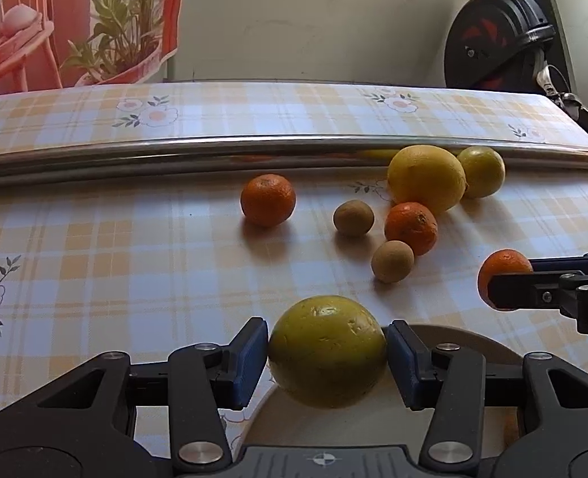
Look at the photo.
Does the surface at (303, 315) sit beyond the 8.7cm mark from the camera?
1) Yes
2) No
1) Yes
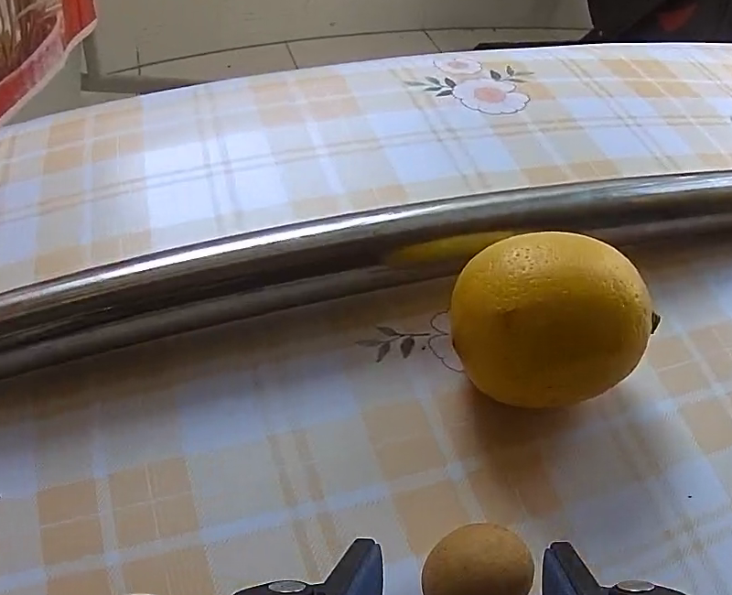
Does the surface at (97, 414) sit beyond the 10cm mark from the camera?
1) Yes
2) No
1) Yes
